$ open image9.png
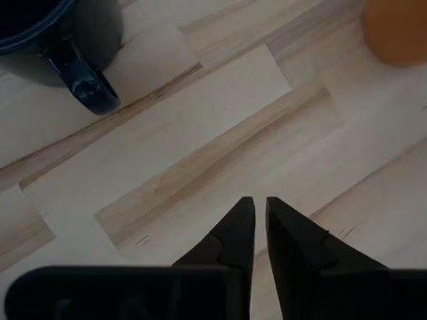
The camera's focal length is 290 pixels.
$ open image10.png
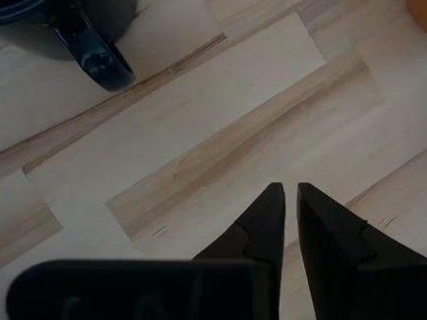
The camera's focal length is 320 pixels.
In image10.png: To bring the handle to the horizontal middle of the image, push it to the right.
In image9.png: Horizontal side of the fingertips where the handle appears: left
